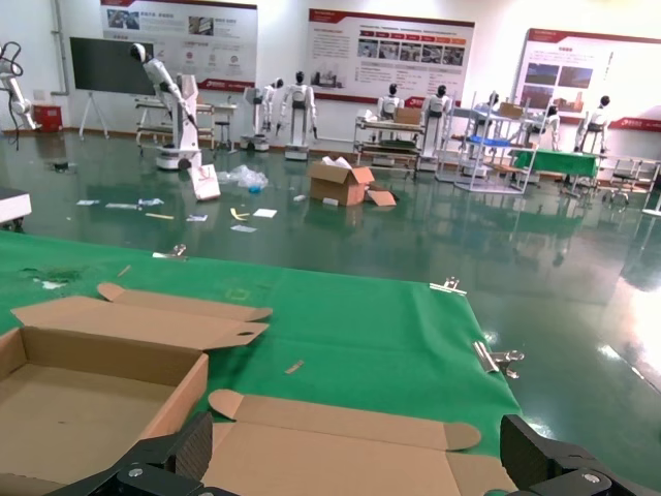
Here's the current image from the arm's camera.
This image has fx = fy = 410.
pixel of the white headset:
not in this picture
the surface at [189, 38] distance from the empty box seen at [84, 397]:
7.73 m
